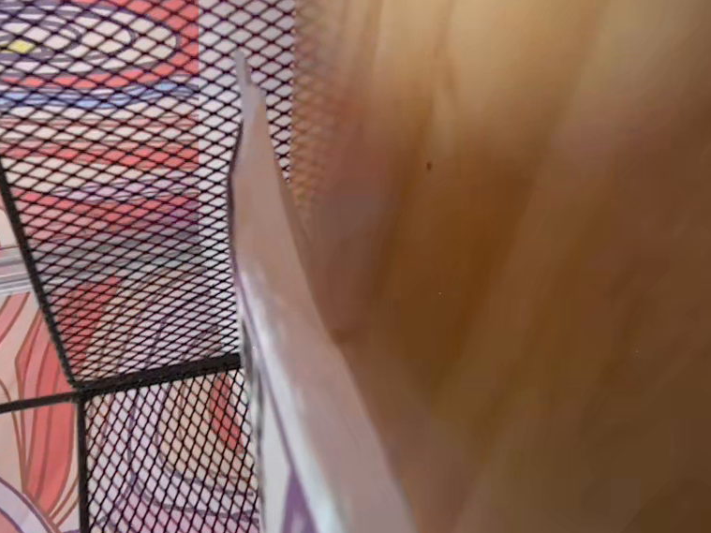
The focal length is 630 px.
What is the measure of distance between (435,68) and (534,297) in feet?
0.12

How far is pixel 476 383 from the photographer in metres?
0.10

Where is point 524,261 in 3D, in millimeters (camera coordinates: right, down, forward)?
(22, 0, 86)

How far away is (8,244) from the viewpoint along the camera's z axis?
635 millimetres

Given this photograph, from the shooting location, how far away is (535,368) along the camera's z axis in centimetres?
8.8

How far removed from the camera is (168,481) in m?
0.61

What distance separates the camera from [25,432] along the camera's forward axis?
604 mm

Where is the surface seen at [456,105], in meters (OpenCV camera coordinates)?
(0.014, -0.022, 0.094)

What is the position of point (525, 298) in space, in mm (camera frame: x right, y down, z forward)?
(23, 4, 87)

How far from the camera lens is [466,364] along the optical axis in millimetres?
104

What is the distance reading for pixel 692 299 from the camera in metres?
0.06

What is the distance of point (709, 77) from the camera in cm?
5.8

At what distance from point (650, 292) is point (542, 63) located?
0.090 ft

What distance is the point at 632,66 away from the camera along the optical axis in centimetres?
6.5
